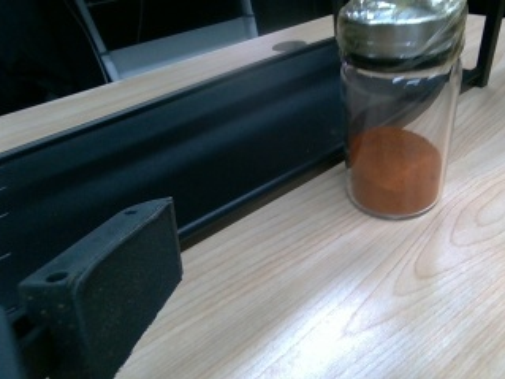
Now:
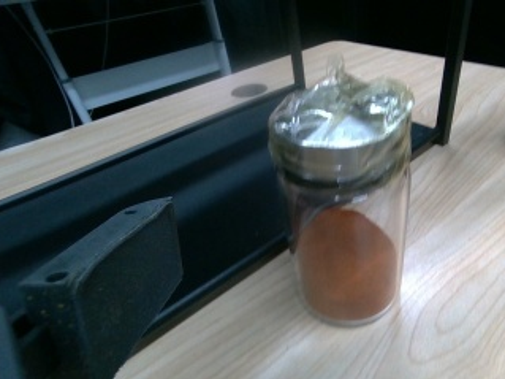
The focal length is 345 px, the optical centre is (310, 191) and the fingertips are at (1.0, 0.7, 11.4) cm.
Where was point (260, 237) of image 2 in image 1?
[312, 152]
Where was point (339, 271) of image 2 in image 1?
[390, 168]
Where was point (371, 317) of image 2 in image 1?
[416, 213]
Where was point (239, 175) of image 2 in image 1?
[288, 108]
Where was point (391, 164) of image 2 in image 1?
[448, 46]
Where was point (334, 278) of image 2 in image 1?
[385, 172]
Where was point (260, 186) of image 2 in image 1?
[310, 115]
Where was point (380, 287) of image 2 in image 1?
[426, 183]
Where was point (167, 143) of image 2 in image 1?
[217, 85]
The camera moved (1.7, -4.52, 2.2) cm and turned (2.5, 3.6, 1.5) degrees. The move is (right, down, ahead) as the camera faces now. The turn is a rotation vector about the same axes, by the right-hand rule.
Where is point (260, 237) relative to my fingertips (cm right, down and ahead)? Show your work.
In image 1: (312, 152)
Lens distortion: small
With the camera's turn undone = (312, 152) rotated by (-2.5, -3.6, -1.5) degrees = (290, 167)
Shift in y = 167 - 237 = -70 px
Pixels from centre = 167 - 191 = -24 px
Depth = (focal length * move down - pixels from centre * move ahead) / shift = (345 * (-4.52) - (-24) * 2.2) / (-70) = (-1559.4 - (-52.8)) / (-70) = -1506.6 / (-70) = 21.5 cm
Right of the camera = (x - centre x) * depth / focal length = (260 - 310) * 21.5 / 345 = -3.1 cm
Down from the camera = (y - centre y) * depth / focal length = (237 - 191) * 21.5 / 345 = 2.9 cm
From the fingertips = (right, down, depth) - fingertips = (-3.1, 2.9, 21.5) - (1.0, 0.7, 11.4) = (-4.1, 2.2, 10.1) cm
If I closed now, would that point be between the fingertips? no
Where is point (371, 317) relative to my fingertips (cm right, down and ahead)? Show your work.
In image 1: (416, 213)
Lens distortion: small
With the camera's turn undone = (416, 213) rotated by (-2.5, -3.6, -1.5) degrees = (394, 225)
Shift in y = 225 - 317 = -92 px
Pixels from centre = 225 - 191 = 34 px
Depth = (focal length * move down - pixels from centre * move ahead) / shift = (345 * (-4.52) - 34 * 2.2) / (-92) = (-1559.4 - 74.8) / (-92) = -1634.2 / (-92) = 17.8 cm
Right of the camera = (x - centre x) * depth / focal length = (371 - 310) * 17.8 / 345 = 3.1 cm
Down from the camera = (y - centre y) * depth / focal length = (317 - 191) * 17.8 / 345 = 6.5 cm
From the fingertips = (right, down, depth) - fingertips = (3.1, 6.5, 17.8) - (1.0, 0.7, 11.4) = (2.1, 5.8, 6.4) cm
If I closed now, would that point be between the fingertips? no
